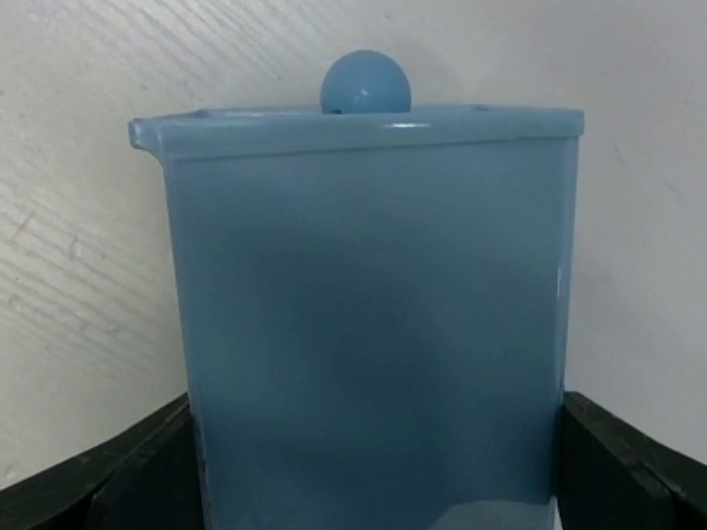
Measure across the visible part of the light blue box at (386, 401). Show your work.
Real size: about 6.7 cm
Endpoints: (191, 401), (560, 401)
Apparent size = 560 - 191 = 369 px
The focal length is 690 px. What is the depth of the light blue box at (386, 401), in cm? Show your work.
Distance = focal length * real size / apparent size = 690 * 6.7 / 369 = 12.5 cm
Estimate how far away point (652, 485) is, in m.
0.089
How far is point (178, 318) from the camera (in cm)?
18.9
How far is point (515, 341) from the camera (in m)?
0.123
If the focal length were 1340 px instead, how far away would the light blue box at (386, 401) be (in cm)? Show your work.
Distance = focal length * real size / apparent size = 1340 * 6.7 / 369 = 24.3 cm
